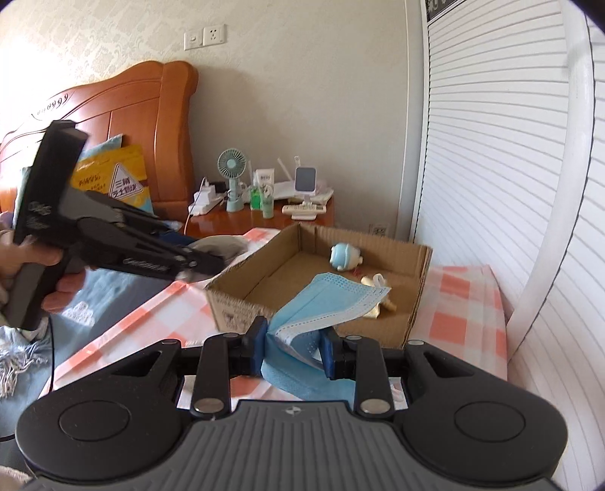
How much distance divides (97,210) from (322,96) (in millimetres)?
957

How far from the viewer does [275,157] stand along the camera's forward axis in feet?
3.417

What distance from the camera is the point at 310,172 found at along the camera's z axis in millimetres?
831

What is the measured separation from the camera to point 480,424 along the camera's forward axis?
0.141 feet

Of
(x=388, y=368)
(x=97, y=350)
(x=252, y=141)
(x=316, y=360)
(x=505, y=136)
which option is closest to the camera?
(x=388, y=368)

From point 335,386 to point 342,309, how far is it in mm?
36

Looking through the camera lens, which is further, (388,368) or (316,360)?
(316,360)

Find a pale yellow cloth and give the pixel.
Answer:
[372,311]

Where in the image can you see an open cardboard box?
[419,280]

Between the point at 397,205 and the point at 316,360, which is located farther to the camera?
the point at 397,205

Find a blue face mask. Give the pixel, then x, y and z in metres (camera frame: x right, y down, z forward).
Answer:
(324, 302), at (0.015, 0.021, 0.135)

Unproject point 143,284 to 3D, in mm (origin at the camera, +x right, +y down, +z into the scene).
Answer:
(-407, 70, 692)

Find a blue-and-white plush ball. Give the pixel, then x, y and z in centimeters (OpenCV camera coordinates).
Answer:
(343, 257), at (8.2, -0.3, 46.3)

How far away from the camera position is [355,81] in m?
0.854

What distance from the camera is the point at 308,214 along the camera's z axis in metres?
0.853

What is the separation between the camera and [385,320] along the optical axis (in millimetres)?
363

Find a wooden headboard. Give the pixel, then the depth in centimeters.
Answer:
(124, 113), 85.5 centimeters

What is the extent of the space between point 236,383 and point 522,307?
42.1 cm

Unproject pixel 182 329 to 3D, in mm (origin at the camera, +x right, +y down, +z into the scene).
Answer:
(-168, 106, 395)

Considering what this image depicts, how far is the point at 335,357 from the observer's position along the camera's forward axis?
0.095 metres

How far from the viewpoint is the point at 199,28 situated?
30.47 inches

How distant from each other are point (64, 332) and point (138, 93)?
0.883 meters

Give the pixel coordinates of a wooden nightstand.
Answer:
(261, 223)
